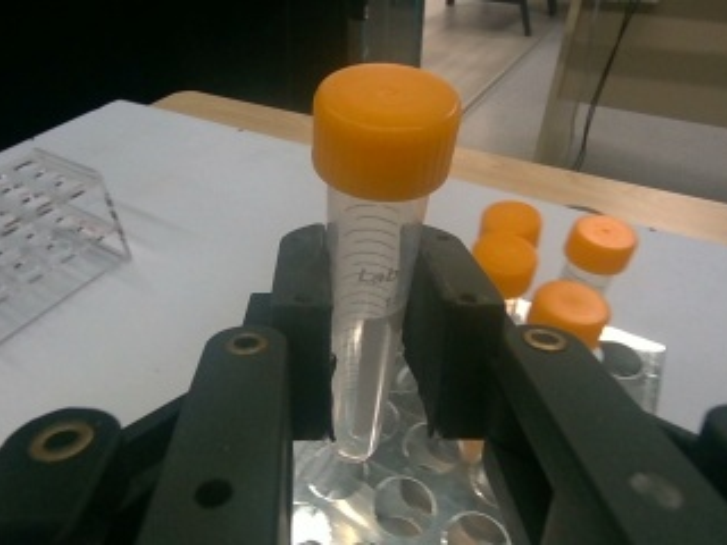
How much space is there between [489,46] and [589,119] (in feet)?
5.96

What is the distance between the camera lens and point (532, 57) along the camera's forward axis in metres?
2.82

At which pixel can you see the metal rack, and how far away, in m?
(385, 500), 0.154 m

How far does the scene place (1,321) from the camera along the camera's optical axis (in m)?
0.29

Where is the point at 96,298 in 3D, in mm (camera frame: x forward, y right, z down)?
(329, -184, 18)

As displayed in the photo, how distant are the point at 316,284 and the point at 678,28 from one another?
59.42 inches

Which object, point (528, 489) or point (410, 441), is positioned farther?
point (410, 441)

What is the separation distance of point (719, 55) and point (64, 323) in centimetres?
150.2

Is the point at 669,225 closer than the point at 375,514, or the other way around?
the point at 375,514

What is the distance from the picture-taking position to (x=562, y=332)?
0.257ft

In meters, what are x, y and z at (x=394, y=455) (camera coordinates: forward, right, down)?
(0.166, 0.010, 0.061)

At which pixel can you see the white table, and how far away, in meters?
(191, 228), 0.393 meters

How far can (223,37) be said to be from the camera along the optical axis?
49.47 inches

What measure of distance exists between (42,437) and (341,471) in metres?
0.12

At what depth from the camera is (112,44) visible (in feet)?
3.26

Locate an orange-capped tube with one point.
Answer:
(380,214)

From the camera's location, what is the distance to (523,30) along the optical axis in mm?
3226

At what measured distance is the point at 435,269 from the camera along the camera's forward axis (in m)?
0.09

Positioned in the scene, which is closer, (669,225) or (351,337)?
(351,337)

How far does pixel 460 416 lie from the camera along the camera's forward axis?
0.08 metres
